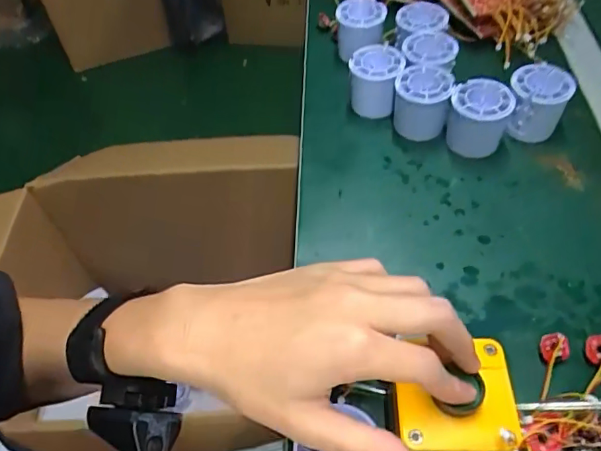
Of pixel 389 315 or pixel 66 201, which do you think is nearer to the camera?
pixel 389 315

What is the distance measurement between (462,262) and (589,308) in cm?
9.9

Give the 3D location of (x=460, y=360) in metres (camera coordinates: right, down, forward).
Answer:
(0.090, 0.076, 0.282)

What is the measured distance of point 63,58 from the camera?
1.978 m

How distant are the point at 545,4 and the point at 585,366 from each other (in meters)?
0.440

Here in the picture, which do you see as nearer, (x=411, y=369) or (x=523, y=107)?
(x=411, y=369)

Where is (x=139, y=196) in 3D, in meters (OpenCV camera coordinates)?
(-0.325, -0.058, 1.019)

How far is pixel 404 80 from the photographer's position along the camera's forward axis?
498 mm

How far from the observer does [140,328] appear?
11.11 inches

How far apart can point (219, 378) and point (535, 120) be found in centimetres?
39.6

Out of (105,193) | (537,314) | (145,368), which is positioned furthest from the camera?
(105,193)

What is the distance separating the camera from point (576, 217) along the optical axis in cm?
43.9

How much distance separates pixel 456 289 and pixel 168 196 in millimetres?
719

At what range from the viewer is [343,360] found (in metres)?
0.242

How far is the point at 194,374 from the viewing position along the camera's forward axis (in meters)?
0.261

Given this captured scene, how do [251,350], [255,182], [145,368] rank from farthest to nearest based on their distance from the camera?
[255,182]
[145,368]
[251,350]

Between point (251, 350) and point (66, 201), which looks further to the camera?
point (66, 201)

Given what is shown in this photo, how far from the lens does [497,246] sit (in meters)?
0.433

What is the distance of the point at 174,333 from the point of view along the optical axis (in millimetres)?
270

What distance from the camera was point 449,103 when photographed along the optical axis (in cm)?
48.7

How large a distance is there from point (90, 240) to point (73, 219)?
60 millimetres

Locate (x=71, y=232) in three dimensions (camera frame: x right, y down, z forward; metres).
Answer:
(-0.512, 0.016, 1.125)

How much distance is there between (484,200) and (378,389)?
0.214 meters
